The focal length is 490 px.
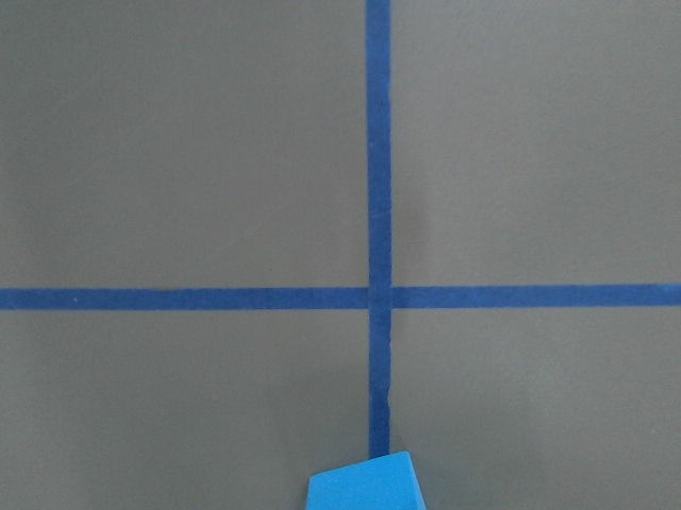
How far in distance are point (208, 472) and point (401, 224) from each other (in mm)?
147

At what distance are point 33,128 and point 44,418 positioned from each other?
5.18 inches

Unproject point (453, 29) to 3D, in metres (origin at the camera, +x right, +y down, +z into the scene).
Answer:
(0.045, -0.090, 0.197)

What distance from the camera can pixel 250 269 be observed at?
0.215 meters

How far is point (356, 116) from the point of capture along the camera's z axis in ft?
0.667

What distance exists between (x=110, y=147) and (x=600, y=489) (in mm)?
269

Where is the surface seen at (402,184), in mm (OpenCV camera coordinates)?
(26, -29, 207)

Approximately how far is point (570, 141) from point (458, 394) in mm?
120

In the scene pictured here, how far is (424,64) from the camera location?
199mm

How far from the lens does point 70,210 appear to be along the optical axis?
212mm

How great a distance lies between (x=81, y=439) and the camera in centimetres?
22.9

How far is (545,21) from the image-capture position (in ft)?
0.643

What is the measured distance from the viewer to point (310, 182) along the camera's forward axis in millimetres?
208

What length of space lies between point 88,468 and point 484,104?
24.3cm

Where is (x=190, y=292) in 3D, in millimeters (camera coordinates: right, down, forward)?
(-66, 17, 217)

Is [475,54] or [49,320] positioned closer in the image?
[475,54]

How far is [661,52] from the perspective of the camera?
19.7 cm

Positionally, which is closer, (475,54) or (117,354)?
(475,54)

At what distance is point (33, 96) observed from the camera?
204 millimetres

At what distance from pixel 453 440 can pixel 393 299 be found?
0.239ft

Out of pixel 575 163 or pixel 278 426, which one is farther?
pixel 278 426
